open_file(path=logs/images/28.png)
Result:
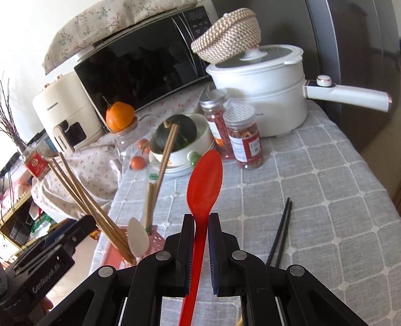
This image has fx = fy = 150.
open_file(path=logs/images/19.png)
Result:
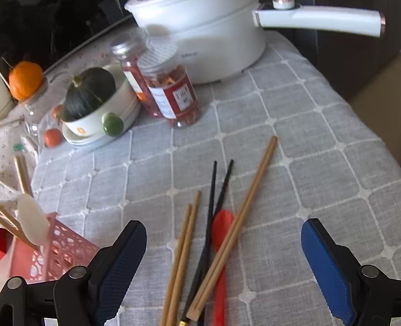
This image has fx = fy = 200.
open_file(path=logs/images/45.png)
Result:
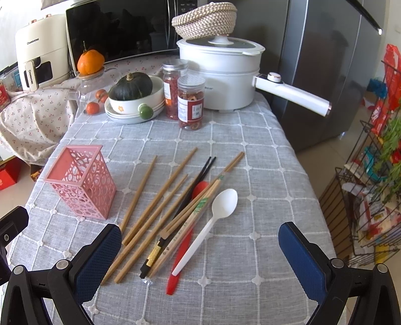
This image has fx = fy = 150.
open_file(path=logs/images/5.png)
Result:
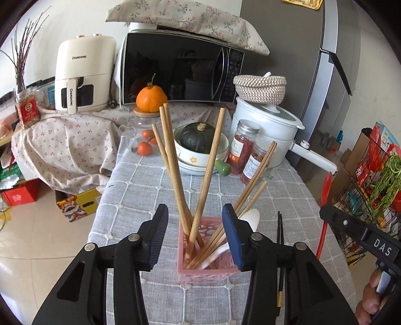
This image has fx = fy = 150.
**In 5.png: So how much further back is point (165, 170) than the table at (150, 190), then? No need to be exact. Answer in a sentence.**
That's about 6cm.

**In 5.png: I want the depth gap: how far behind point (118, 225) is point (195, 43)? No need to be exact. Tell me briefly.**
Approximately 14cm.

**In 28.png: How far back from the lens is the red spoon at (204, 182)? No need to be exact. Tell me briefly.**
Estimated at 12cm.

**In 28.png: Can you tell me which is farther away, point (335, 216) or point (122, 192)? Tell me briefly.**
Looks like point (122, 192).

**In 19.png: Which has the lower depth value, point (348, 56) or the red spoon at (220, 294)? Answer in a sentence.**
The red spoon at (220, 294) is nearer.

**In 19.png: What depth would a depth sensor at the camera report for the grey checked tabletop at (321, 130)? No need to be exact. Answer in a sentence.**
It's 28cm away.

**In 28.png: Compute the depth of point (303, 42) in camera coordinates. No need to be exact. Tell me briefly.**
38cm.

